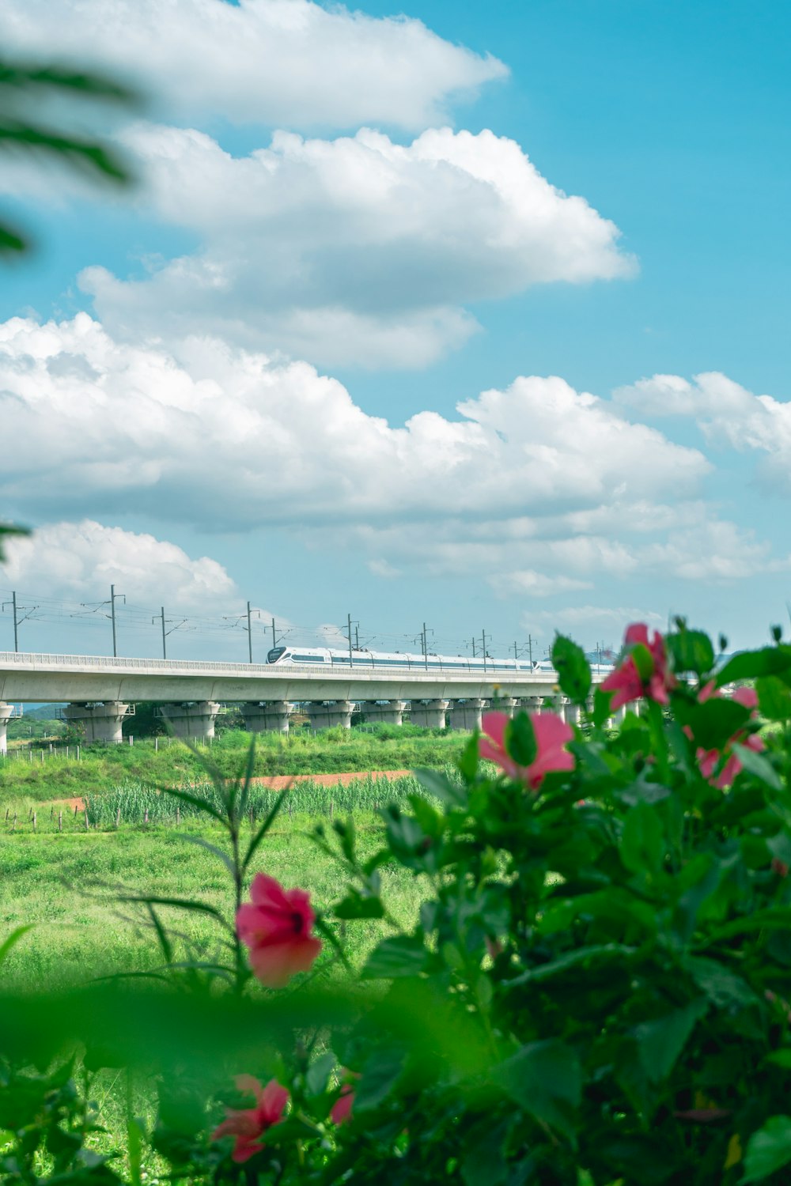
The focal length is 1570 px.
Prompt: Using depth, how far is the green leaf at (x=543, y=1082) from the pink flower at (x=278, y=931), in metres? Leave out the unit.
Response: 0.25

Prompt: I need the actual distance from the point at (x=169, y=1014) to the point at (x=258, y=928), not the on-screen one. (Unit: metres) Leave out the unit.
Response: 0.13

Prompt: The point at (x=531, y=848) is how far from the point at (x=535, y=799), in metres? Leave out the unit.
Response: 0.04

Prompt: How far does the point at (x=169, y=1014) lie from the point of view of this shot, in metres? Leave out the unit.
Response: 1.23

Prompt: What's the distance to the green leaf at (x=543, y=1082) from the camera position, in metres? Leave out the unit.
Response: 1.28

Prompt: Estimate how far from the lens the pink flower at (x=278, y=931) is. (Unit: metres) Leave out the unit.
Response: 1.33

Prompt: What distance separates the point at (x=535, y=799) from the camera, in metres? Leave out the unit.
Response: 1.33

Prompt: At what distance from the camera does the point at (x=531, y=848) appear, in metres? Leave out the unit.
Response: 1.32

